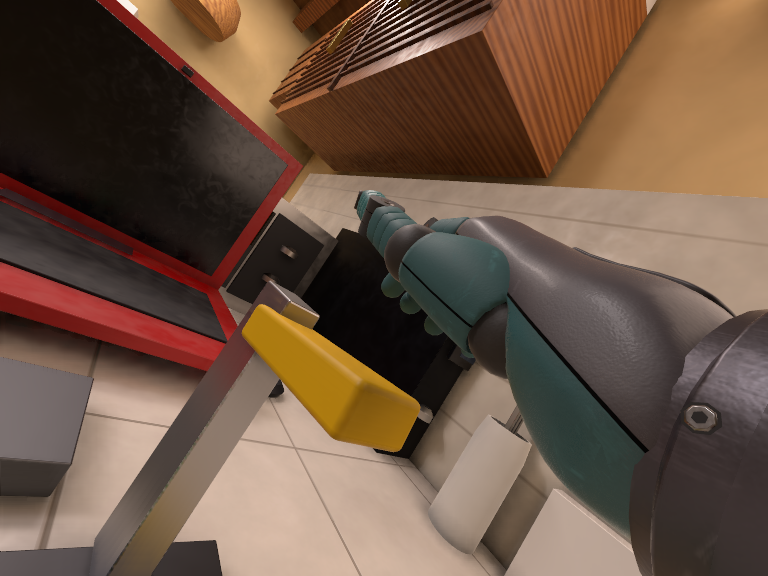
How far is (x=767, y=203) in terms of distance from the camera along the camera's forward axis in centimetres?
59.4

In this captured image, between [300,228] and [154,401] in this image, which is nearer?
[154,401]

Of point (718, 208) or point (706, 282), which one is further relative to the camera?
point (718, 208)

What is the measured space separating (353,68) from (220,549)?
1.607 meters

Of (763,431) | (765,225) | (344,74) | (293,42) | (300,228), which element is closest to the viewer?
(763,431)

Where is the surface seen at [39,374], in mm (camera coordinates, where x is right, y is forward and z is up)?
(-356, 328, -89)

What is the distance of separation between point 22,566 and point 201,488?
11.0 cm

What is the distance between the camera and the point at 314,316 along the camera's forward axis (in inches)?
8.89

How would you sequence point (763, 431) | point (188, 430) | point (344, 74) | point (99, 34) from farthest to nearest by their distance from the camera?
point (344, 74), point (99, 34), point (188, 430), point (763, 431)

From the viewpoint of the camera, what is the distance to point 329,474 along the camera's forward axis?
53.5cm

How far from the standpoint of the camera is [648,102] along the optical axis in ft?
3.512

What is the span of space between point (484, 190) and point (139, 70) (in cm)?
99.6

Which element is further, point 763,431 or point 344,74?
point 344,74

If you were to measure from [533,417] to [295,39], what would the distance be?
3.535m

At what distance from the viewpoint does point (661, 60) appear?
1114mm

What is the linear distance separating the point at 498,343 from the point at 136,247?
1.038 meters

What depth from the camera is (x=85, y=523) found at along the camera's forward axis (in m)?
0.260

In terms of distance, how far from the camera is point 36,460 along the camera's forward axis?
250 millimetres

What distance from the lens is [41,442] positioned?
0.265m

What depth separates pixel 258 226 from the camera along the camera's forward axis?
3.298 feet

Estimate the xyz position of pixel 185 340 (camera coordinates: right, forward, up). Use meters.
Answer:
(-0.330, 0.528, -0.087)

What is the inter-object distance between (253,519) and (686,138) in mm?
1384

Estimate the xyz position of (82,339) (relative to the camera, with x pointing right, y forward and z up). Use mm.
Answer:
(-454, 478, -78)
